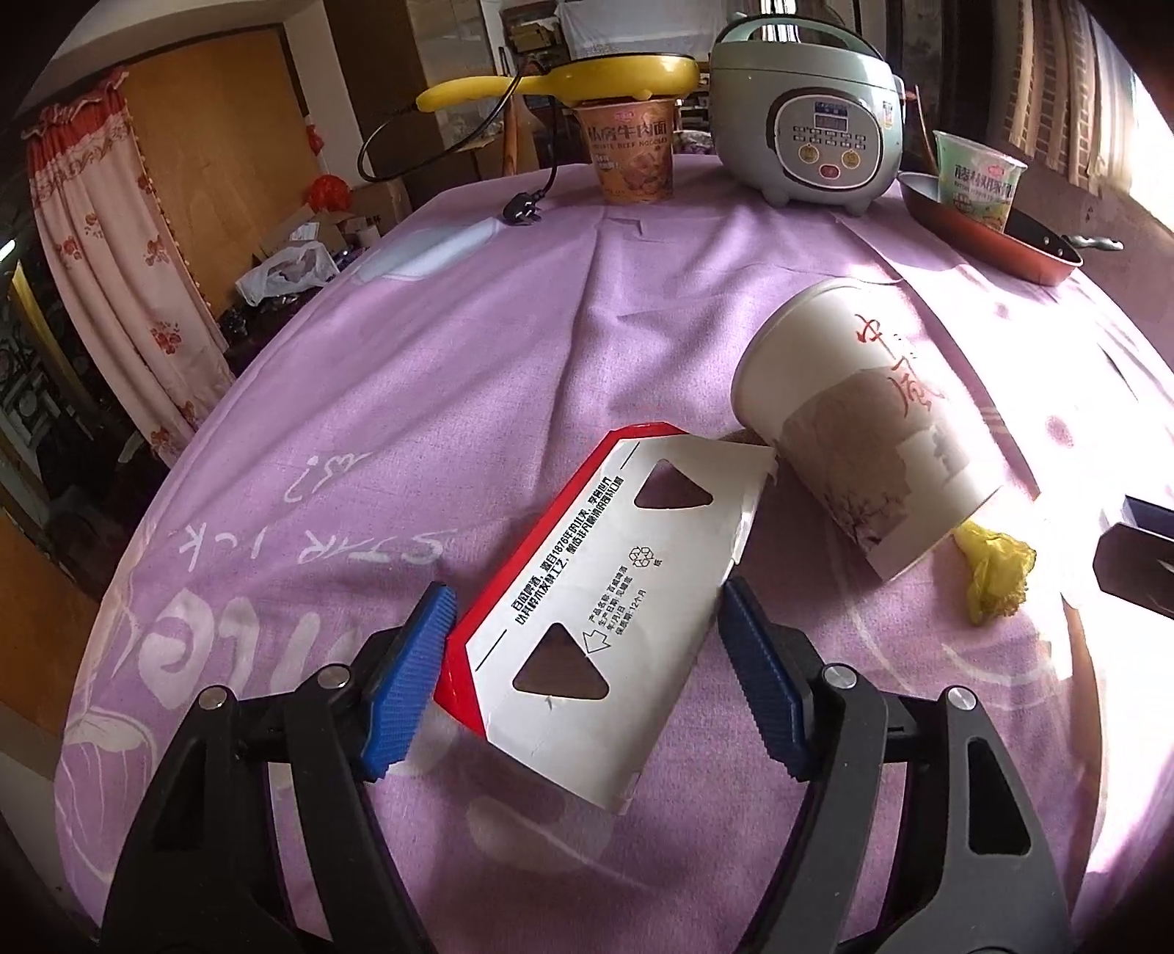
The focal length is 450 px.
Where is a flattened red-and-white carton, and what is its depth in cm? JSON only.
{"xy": [610, 588], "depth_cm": 11.6}
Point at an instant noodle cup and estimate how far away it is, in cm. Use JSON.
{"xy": [635, 151], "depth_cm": 36.4}
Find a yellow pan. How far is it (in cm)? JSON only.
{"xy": [588, 81], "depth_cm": 30.4}
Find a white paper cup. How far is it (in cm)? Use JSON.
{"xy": [859, 426], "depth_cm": 10.8}
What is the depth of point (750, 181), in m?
0.378
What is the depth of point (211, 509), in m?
0.192
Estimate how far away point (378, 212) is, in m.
1.695
